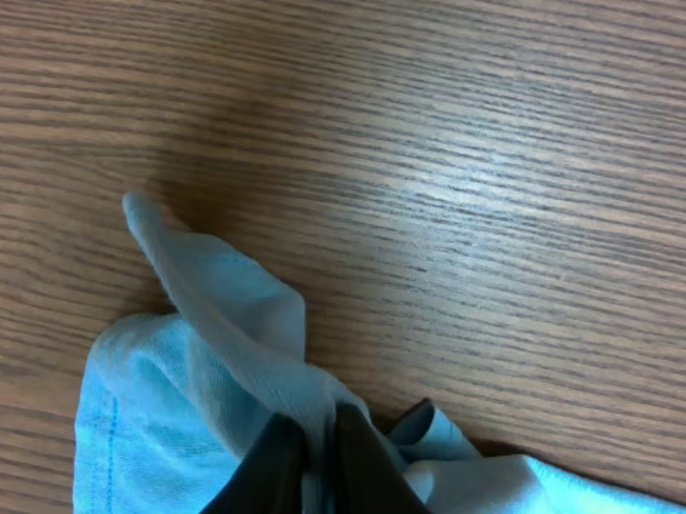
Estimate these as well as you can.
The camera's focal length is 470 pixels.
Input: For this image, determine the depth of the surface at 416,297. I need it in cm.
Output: 16.1 cm from the camera.
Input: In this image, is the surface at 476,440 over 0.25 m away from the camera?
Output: no
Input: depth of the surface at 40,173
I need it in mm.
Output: Depth: 152 mm.
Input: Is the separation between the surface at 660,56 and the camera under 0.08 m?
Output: no
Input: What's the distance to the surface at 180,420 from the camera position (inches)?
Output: Somewhere near 6.2 in.
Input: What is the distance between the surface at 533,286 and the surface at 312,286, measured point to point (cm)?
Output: About 7.5 cm apart.
